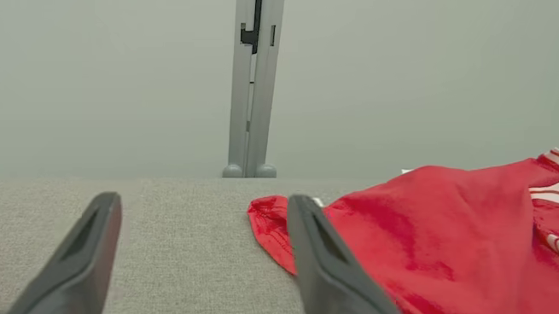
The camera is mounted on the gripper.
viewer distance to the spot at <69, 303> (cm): 7
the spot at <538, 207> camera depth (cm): 41
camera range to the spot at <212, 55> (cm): 73
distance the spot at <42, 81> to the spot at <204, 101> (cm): 29
